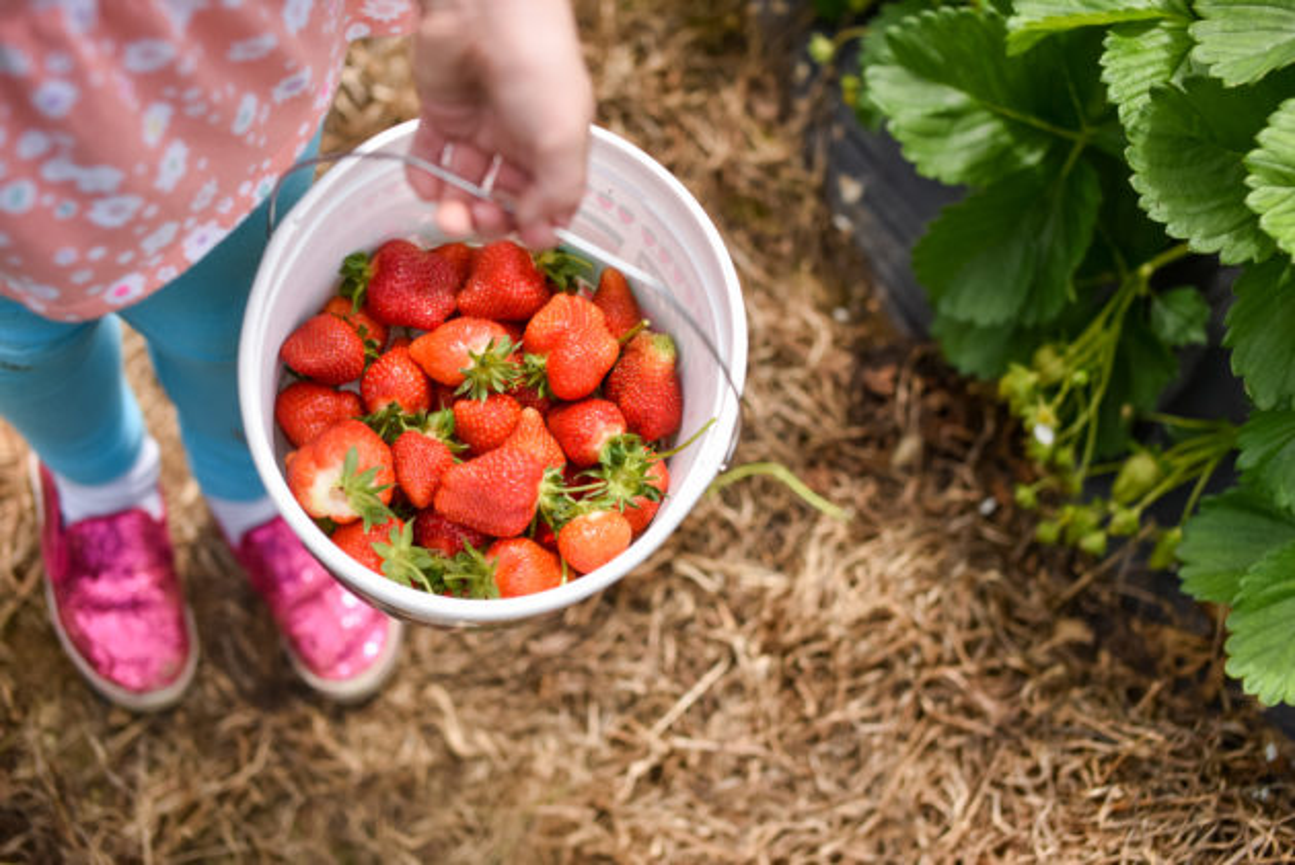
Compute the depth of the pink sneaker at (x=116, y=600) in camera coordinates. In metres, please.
Around 0.844 m

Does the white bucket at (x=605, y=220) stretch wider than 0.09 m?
Yes

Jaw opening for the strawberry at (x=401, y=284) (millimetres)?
Around 36 mm

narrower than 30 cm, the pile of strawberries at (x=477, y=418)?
Yes

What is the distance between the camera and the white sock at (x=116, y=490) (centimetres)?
Around 83.8 cm

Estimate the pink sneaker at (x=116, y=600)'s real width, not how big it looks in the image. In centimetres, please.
Around 6.8 cm

